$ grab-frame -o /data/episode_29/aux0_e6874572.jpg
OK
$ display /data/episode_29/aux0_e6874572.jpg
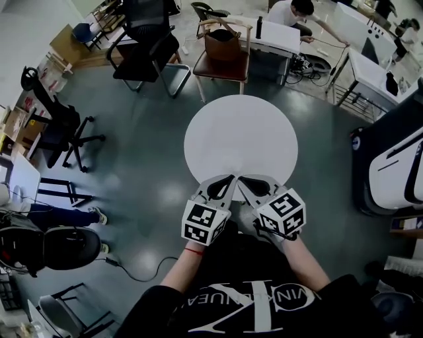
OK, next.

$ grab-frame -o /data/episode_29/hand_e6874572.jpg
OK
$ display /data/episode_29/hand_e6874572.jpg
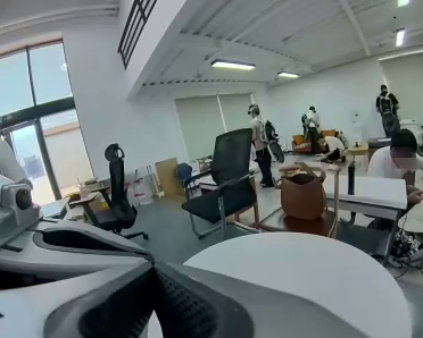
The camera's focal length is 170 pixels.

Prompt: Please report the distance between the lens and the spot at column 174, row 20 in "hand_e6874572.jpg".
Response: 5.3 feet

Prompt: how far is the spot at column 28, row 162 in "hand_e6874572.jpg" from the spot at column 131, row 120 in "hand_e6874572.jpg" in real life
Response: 8.6 feet

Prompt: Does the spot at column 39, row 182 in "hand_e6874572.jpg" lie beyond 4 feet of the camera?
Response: Yes

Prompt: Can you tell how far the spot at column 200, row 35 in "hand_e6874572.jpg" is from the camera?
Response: 8.2 feet

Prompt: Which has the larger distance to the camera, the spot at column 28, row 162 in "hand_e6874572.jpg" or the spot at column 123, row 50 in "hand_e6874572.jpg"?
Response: The spot at column 123, row 50 in "hand_e6874572.jpg"

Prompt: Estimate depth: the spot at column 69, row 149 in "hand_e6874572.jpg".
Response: 9.6 feet

